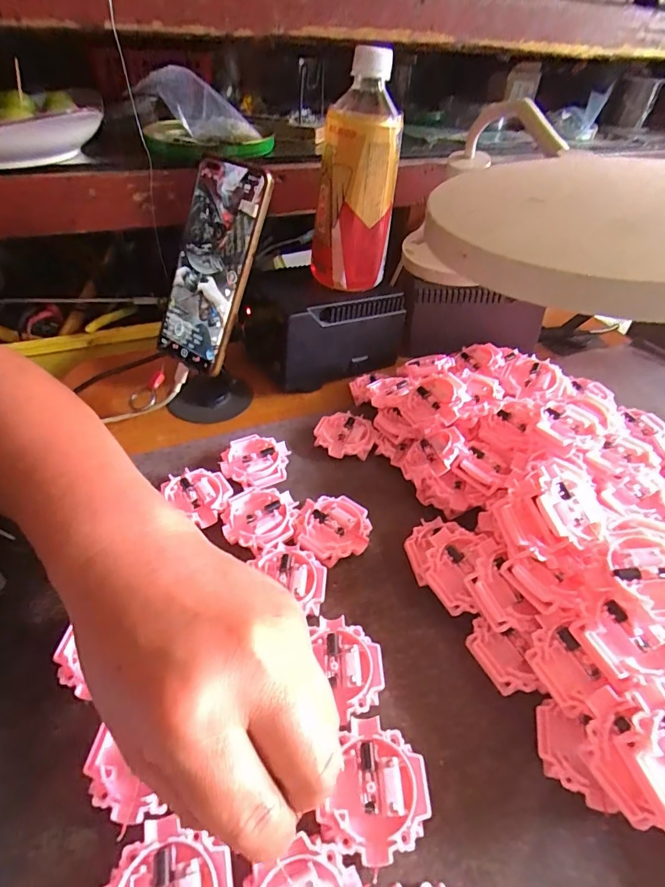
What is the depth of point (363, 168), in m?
0.380
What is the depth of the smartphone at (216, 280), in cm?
37.7
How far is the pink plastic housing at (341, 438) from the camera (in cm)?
40.6
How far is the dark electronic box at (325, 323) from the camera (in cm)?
48.8
